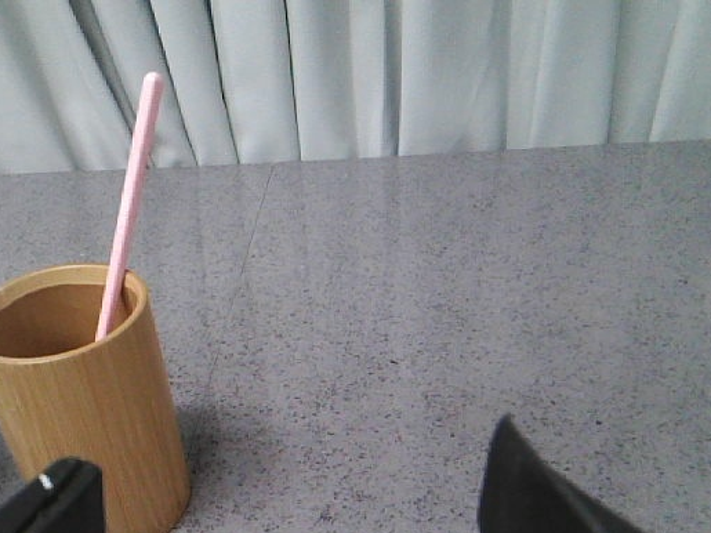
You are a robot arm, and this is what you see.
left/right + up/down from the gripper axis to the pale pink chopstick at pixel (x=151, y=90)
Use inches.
left: 2.4, then up: 2.3

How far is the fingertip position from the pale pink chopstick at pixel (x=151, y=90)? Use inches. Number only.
9.5

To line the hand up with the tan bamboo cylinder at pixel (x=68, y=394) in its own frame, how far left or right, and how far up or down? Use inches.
left: 3.6, then down: 2.4

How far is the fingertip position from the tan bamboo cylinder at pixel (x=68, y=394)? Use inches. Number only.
7.5

